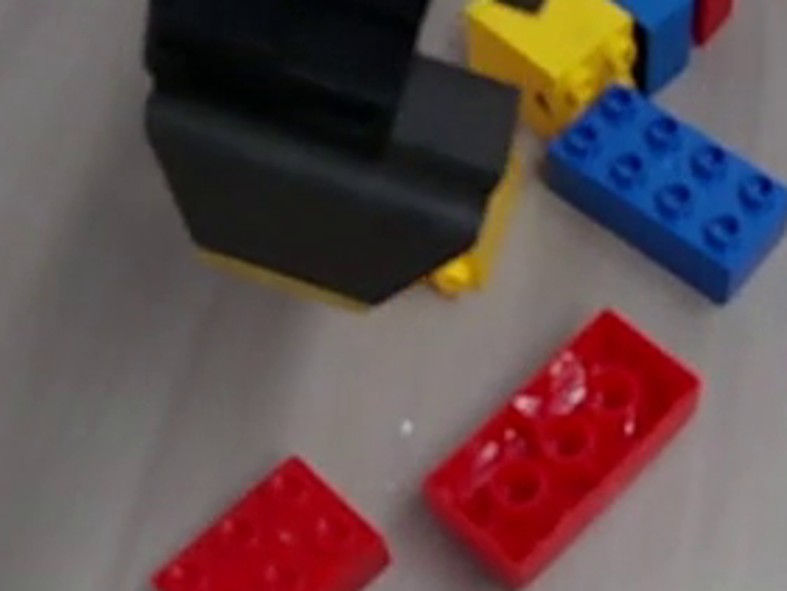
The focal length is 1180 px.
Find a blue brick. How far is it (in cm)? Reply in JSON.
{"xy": [667, 191], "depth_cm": 30.3}
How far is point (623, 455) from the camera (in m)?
0.258
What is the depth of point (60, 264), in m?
0.341
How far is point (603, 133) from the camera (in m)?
0.319
